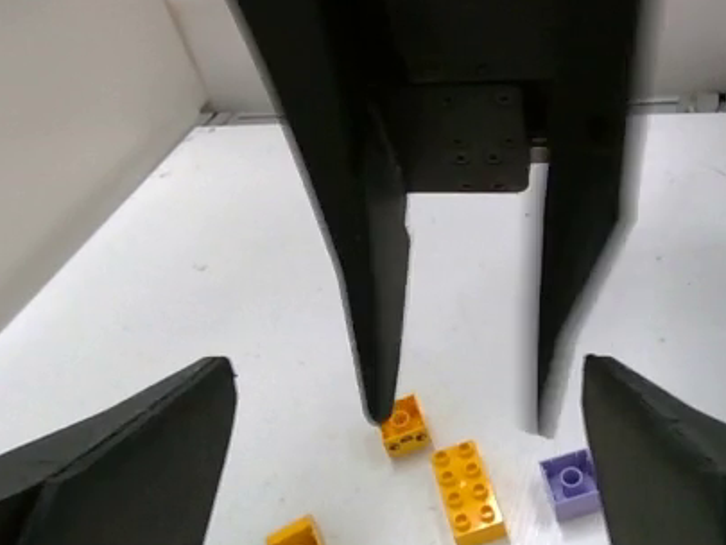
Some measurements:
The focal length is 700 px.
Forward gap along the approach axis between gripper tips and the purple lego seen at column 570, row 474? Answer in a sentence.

The approach-axis offset between the TCP and the purple lego seen at column 570, row 474 is 10.4 centimeters.

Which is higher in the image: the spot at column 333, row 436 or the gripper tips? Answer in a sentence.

The gripper tips are higher in the image.

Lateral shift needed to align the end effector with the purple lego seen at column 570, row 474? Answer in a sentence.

To line the gripper up with the purple lego seen at column 570, row 474, it needs to move 9.3 centimeters right.

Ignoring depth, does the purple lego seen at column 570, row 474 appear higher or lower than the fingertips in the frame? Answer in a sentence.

In the frame, the purple lego seen at column 570, row 474 appears lower than the fingertips.

